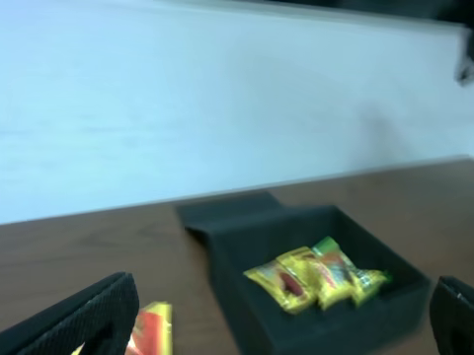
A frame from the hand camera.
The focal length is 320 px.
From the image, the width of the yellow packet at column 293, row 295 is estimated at 37 mm.
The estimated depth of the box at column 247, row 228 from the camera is 425 mm.
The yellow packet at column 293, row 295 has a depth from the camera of 389 mm.
